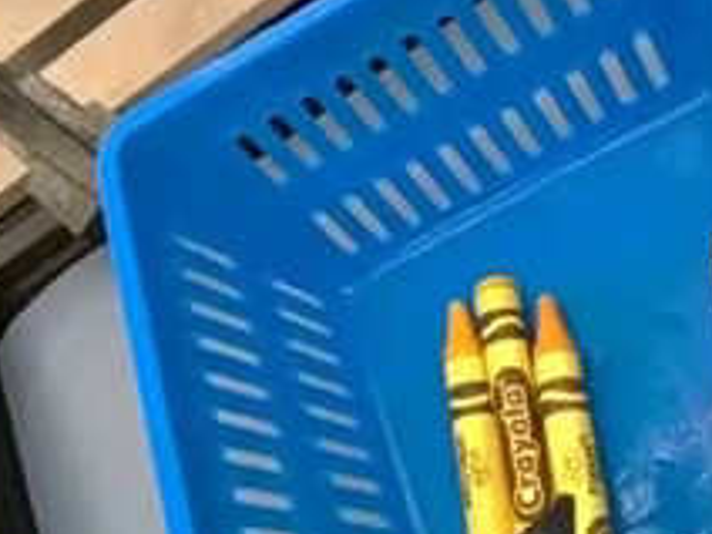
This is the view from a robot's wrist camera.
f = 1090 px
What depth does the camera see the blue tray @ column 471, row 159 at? Around 21.5 centimeters.
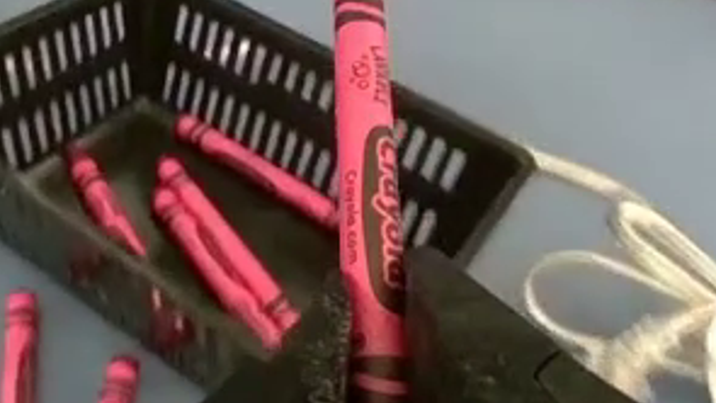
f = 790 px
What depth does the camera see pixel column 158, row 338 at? Around 20.9 centimeters.
